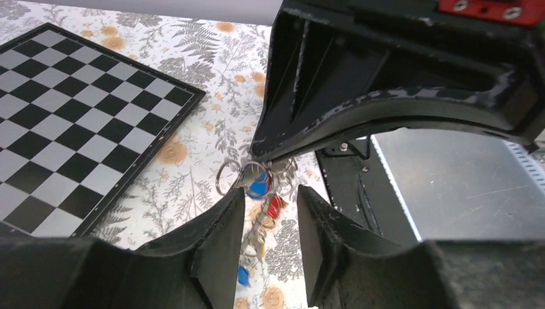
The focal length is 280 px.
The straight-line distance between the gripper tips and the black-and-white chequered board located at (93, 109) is 15.1 inches.
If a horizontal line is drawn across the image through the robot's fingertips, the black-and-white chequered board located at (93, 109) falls above it.
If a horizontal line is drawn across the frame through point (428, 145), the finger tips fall below it.
